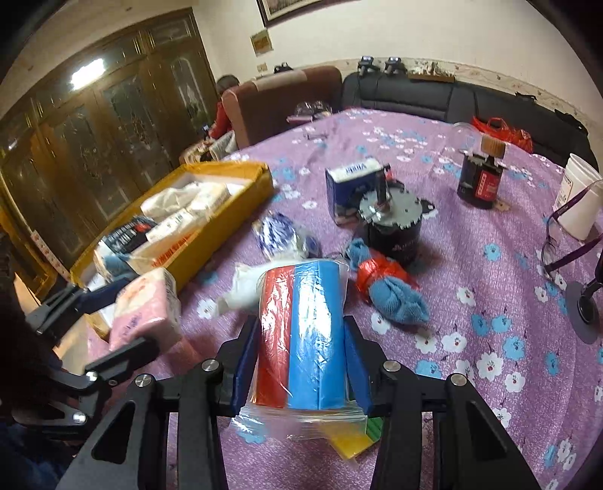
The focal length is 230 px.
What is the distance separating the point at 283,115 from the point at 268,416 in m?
1.668

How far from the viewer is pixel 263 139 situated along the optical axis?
54.62 inches

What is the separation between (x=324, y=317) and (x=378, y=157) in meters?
0.354

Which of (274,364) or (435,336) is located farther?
(435,336)

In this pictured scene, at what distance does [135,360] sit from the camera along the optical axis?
0.104 m

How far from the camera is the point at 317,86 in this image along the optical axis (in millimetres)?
1397

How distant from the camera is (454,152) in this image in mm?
339

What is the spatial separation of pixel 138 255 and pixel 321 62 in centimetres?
220.8

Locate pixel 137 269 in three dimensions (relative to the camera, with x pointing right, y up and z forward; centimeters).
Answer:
(-18.0, -1.0, 21.8)

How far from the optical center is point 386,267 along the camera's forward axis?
0.560ft

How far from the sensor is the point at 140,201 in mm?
352

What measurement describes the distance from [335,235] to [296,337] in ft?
0.528

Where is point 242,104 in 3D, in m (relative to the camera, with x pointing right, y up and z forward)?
(-0.331, 0.946, 1.149)

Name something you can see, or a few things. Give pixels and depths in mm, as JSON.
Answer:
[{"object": "bagged sponges", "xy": [302, 332], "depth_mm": 110}]

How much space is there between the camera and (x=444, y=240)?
0.679 feet

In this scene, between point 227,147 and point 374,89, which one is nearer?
point 374,89

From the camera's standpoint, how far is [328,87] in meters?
1.452

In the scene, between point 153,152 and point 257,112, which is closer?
point 257,112
